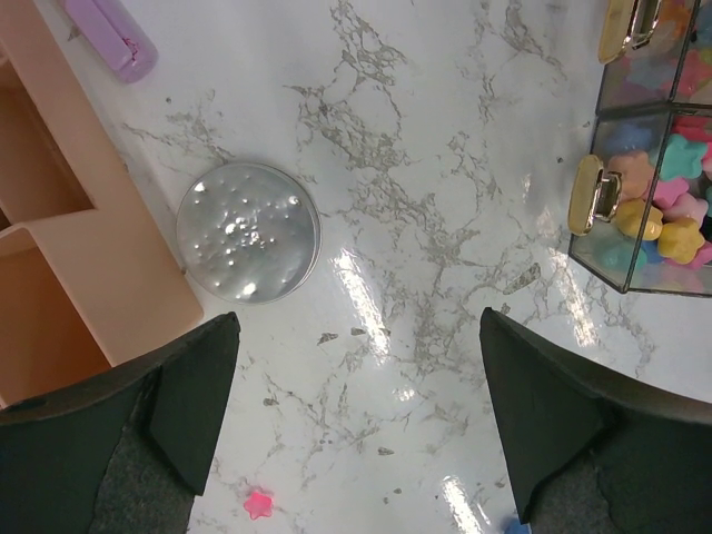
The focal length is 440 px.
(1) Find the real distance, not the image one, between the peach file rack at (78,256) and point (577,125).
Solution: 10.4 inches
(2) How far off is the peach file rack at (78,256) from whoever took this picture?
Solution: 7.8 inches
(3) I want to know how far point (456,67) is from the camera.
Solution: 9.3 inches
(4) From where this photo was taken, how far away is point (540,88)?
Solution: 9.2 inches
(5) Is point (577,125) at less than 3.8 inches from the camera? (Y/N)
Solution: N
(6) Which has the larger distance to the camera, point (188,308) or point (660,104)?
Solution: point (188,308)
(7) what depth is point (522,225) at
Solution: 10.0 inches
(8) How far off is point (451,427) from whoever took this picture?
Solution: 11.5 inches
